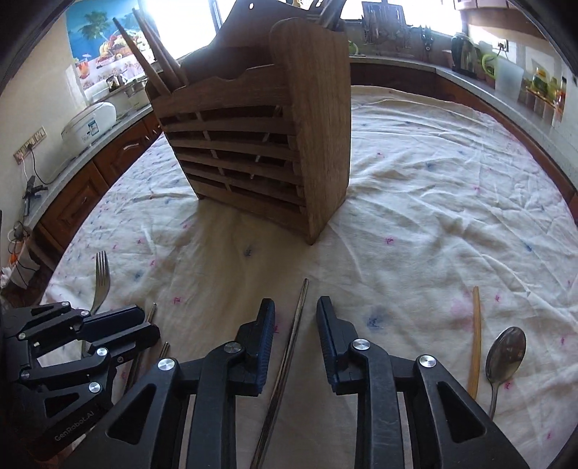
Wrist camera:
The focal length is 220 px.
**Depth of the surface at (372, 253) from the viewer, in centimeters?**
15 centimeters

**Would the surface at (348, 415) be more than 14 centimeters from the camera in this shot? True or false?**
False

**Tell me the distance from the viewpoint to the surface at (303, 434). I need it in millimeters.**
85 millimeters

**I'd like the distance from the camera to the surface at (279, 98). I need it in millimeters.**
84 millimeters

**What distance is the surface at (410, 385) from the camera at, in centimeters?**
6 centimeters

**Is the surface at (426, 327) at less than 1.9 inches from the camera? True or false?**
False

